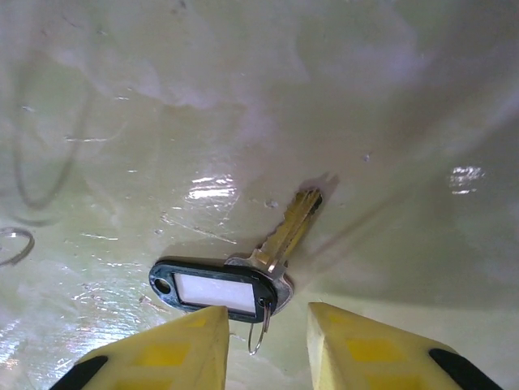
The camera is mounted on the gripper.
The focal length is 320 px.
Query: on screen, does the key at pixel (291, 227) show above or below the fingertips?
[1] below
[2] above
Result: 2
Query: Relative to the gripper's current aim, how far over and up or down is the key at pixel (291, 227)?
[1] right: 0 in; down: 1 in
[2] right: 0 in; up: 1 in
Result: 2
